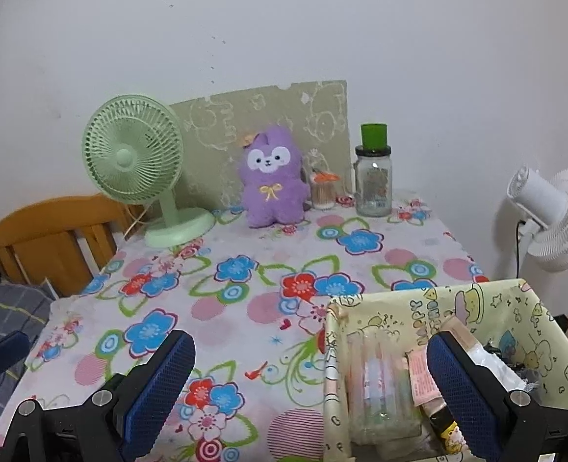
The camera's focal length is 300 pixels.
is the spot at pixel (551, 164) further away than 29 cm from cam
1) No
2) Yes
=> 2) Yes
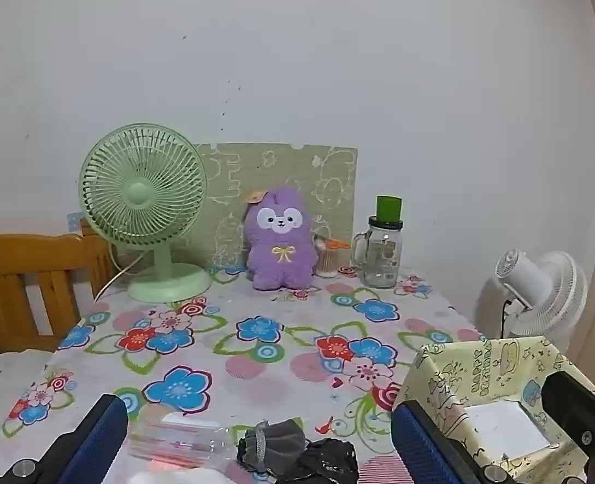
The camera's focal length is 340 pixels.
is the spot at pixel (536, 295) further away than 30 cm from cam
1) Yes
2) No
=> 1) Yes
